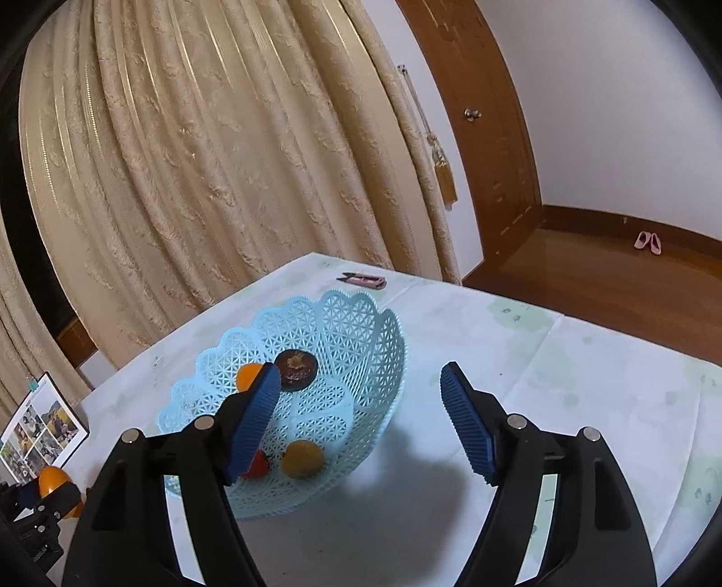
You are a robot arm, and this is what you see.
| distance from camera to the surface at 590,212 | 58 inches. |
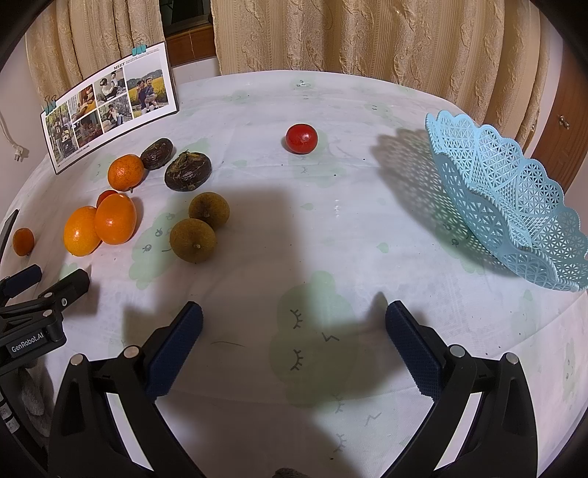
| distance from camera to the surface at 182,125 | 10 inches. |
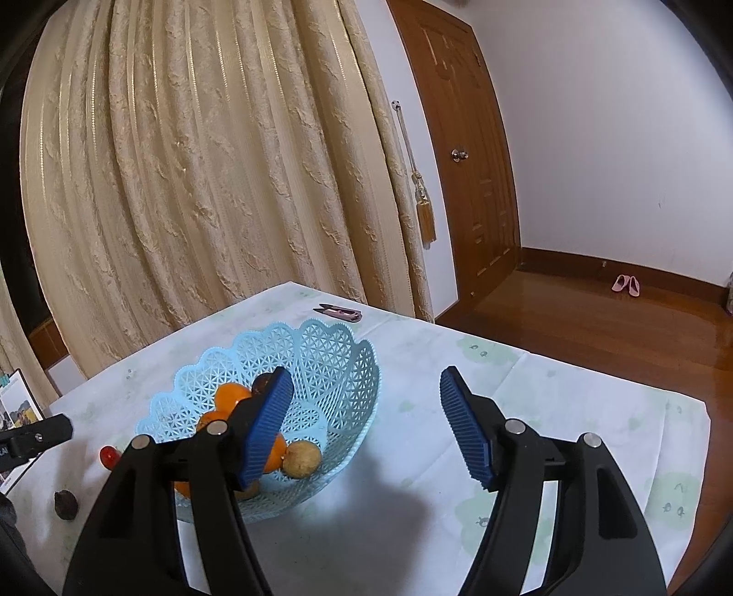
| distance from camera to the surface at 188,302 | 26 inches. |
